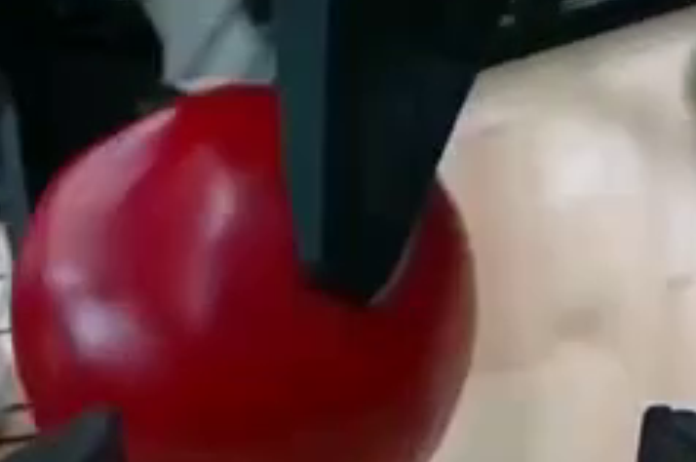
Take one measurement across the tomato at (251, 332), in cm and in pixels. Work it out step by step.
Physical span ≈ 6.6 cm
Opposite edges: (36, 208), (439, 440)
Span in pixels = √((439 - 36)² + (440 - 208)²) = 465 px
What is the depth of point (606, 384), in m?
0.333
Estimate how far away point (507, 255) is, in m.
0.424
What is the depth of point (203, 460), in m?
0.121
